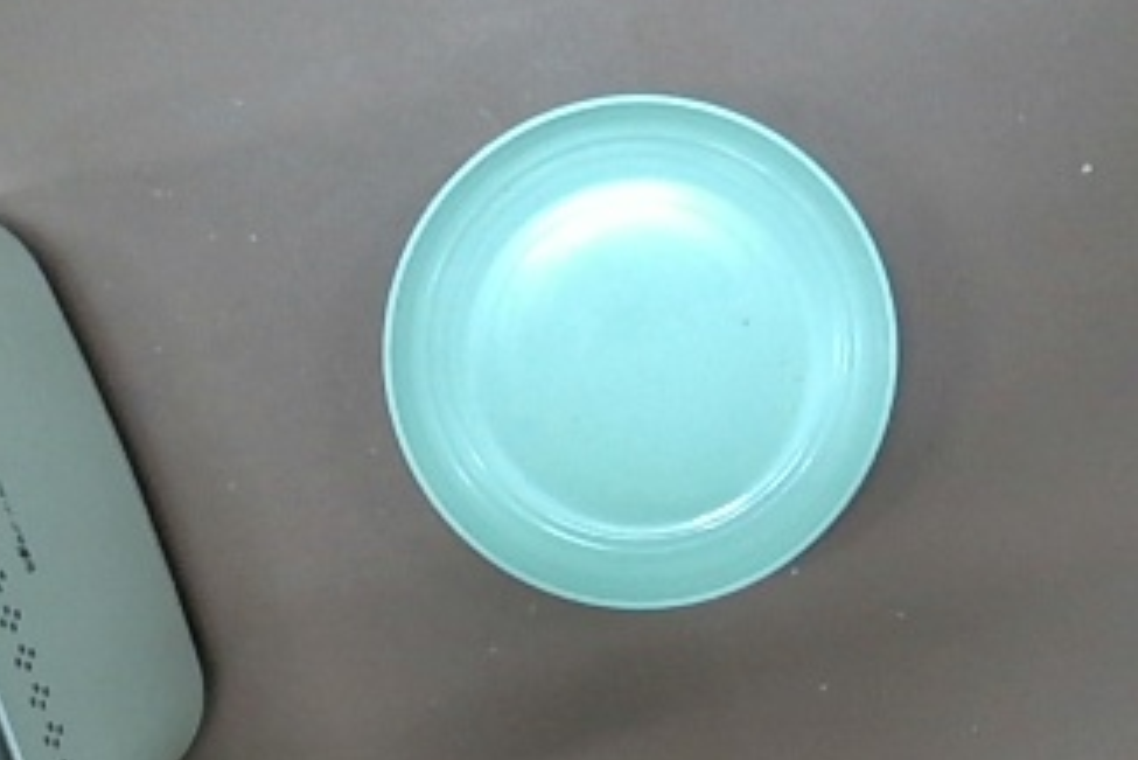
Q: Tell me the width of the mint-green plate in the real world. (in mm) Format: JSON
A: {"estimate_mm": 197}
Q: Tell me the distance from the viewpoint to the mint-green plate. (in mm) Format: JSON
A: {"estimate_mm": 540}
